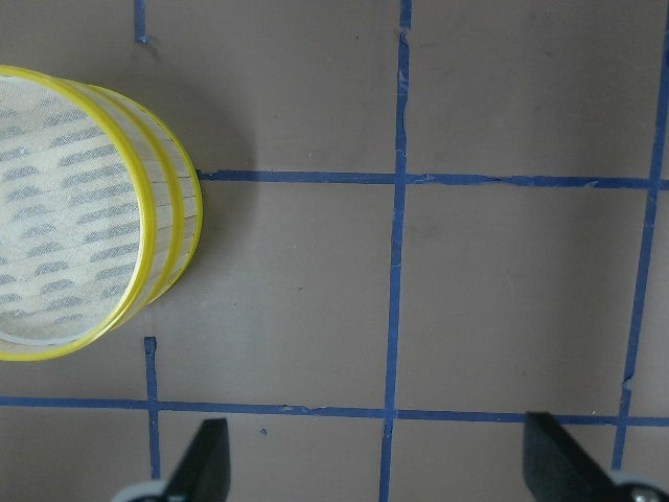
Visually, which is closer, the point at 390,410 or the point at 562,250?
the point at 562,250

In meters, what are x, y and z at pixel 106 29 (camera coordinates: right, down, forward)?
(-0.218, -0.202, 0.446)

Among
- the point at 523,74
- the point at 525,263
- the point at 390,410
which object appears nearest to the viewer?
the point at 523,74

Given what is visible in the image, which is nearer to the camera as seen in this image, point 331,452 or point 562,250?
point 562,250

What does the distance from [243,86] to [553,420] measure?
1.321 feet

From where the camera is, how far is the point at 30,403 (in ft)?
1.678

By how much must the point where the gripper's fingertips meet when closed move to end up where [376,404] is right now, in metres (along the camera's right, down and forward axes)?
(0.027, 0.102, 0.341)

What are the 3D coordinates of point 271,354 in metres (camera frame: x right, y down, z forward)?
(-0.071, 0.109, 0.495)

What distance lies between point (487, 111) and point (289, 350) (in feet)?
0.993

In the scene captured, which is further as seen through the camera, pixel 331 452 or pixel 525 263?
pixel 331 452

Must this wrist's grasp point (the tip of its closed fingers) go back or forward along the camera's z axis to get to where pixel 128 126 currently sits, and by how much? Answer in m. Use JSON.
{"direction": "forward", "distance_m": 0.211}

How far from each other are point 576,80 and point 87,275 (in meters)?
0.461

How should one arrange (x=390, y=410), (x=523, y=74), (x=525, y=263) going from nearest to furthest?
(x=523, y=74) < (x=525, y=263) < (x=390, y=410)

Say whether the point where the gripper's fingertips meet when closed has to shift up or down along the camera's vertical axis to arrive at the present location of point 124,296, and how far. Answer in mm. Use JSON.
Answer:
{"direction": "up", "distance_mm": 24}

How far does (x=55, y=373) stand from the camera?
50.5cm

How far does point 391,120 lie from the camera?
453 mm

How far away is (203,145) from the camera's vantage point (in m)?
0.463

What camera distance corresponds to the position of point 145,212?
353mm

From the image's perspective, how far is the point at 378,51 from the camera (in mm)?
443

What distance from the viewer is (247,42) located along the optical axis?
44.5cm

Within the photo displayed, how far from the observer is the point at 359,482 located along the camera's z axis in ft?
1.696

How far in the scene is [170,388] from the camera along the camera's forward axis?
50.5cm

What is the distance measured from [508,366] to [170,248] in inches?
13.58

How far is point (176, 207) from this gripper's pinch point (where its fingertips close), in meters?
0.303

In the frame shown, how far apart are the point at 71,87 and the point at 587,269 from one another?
0.471 metres

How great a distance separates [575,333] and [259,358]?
1.046 feet

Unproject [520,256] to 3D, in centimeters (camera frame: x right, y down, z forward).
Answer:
(17.4, 0.9, 46.9)
